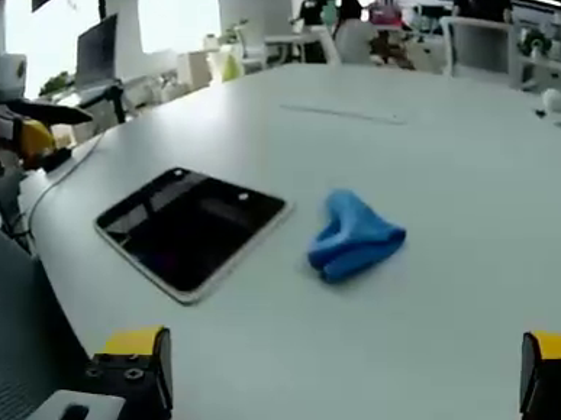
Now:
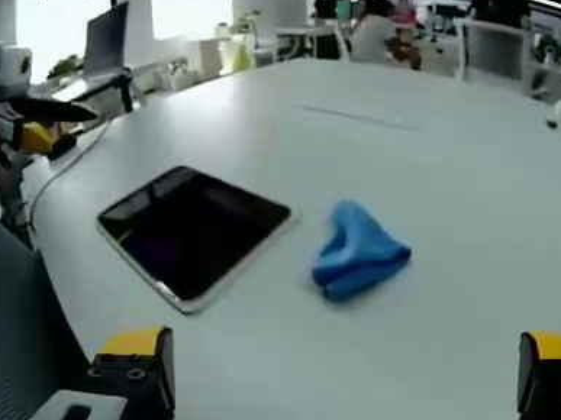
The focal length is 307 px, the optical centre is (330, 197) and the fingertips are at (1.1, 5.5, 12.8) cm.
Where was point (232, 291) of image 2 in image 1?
[230, 281]
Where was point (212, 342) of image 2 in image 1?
[210, 332]
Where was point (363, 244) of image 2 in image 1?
[358, 227]
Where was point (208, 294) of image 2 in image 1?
[205, 284]
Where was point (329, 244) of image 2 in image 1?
[325, 229]
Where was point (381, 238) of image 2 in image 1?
[376, 221]
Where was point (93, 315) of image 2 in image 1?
[92, 315]
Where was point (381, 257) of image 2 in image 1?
[377, 238]
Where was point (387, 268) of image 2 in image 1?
[383, 249]
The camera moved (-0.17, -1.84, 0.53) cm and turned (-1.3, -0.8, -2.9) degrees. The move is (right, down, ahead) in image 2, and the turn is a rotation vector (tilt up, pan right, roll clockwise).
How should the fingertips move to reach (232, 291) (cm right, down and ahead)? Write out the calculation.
Match in image 1: (230, 281)
Lens distortion: too large to triangulate
Estimated depth ≈ 24.2 cm
Right of the camera ≈ -8.3 cm
Down from the camera ≈ 8.0 cm
Offset = (right, down, depth) − fingertips = (-8.3, 8.0, 24.2) − (1.1, 5.5, 12.8) = (-9.4, 2.5, 11.4) cm
Between the fingers? no
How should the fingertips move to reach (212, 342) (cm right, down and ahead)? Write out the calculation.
Match in image 1: (210, 332)
Lens distortion: too large to triangulate
Estimated depth ≈ 20.0 cm
Right of the camera ≈ -8.9 cm
Down from the camera ≈ 11.0 cm
Offset = (right, down, depth) − fingertips = (-8.9, 11.0, 20.0) − (1.1, 5.5, 12.8) = (-10.0, 5.5, 7.2) cm
Between the fingers? no
